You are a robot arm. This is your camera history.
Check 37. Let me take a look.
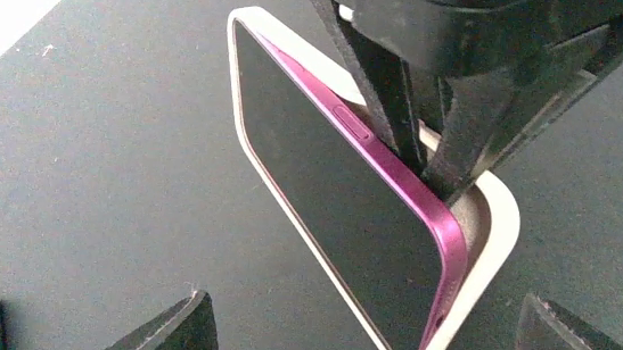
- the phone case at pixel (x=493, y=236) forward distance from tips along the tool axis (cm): 2.2
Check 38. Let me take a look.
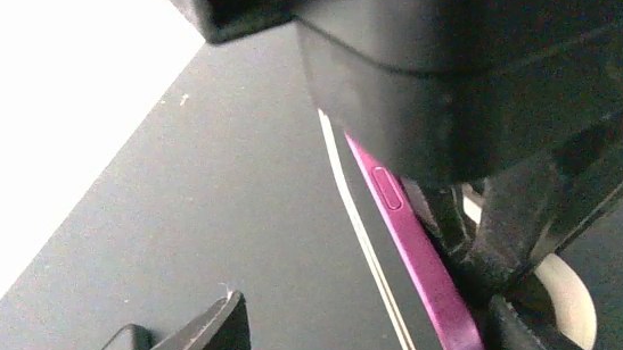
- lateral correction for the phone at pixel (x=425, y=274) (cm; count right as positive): +1.2
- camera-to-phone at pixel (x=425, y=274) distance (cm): 9.3
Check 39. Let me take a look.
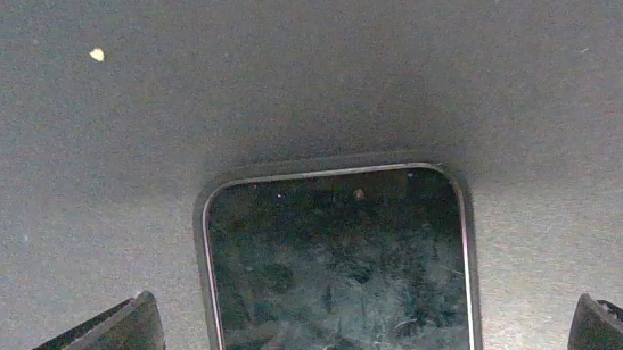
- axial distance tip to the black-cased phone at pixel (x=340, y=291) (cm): 3.0
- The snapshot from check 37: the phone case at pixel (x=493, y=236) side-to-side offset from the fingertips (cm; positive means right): +3.2
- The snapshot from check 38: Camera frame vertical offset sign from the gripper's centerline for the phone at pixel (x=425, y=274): up
